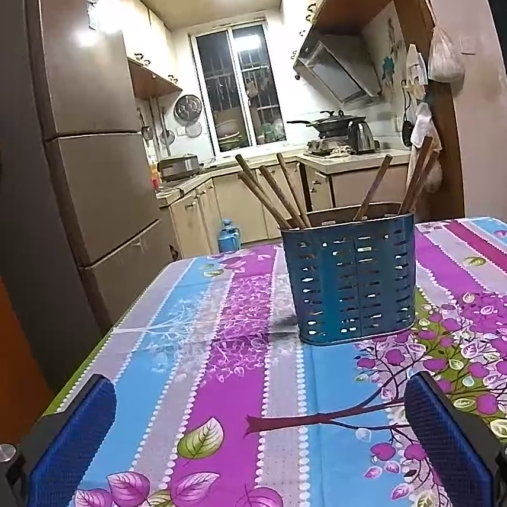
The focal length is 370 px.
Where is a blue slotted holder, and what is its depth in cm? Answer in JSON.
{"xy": [352, 273], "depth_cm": 38.5}
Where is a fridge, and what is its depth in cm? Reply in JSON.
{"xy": [26, 62], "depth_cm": 71.0}
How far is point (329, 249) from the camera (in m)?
0.378
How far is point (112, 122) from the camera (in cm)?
106.8
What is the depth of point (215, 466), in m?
0.278
